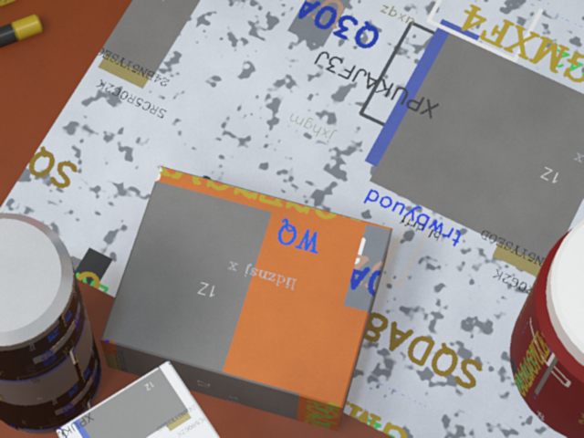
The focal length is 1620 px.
Operator: The box @ (247, 297) is how far from the camera? Use millimeters. Answer in a sentence.
Robot: From the viewpoint of this photo, the box @ (247, 297) is 699 mm away.
Operator: How far does the camera sit from the point at (556, 370)? Use millimeters. Tell me briefly.
Robot: The point at (556, 370) sits 661 mm from the camera.
Operator: Is it more than 430 mm from the camera to the point at (331, 391)? True or false?
Robot: true
Operator: Depth estimate for the point at (534, 297), please. Use millimeters. Answer in a sentence.
Robot: The distance between the camera and the point at (534, 297) comes out to 666 mm.
Operator: please estimate depth for the point at (496, 413)
Use millimeters. Answer in a sentence.
Robot: In this image, the depth of the point at (496, 413) is roughly 724 mm.
Operator: Check: the point at (339, 282) nearer than 290 mm to camera? True or false?
Robot: false
